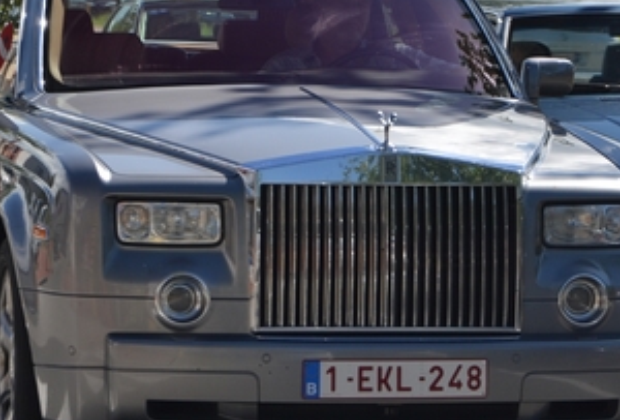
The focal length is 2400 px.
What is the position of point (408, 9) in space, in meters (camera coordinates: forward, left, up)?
(8.20, -0.34, 0.69)

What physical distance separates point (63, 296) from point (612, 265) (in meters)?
1.51

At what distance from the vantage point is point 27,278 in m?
6.62

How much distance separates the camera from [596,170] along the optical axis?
22.1 feet

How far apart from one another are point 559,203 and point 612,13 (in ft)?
22.2

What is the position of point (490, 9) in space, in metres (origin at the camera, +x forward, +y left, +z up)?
(14.77, -1.12, 1.24)

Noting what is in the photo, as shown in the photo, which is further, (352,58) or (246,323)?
(352,58)

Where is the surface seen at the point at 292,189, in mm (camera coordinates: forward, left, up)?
(6415, 47, 55)

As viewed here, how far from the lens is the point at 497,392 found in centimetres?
646

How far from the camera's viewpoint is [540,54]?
13.2 meters

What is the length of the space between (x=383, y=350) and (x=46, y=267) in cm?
94

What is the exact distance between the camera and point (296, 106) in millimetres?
7212

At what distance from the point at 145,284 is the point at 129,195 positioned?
240 mm

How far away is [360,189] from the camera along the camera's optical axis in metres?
6.44

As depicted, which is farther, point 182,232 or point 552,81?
point 552,81

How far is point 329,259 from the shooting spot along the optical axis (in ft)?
21.0

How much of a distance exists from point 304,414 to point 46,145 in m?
1.11

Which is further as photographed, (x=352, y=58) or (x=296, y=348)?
(x=352, y=58)

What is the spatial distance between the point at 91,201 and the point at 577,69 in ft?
23.5

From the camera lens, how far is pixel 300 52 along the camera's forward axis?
7.91 metres

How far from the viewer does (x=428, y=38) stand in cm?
815
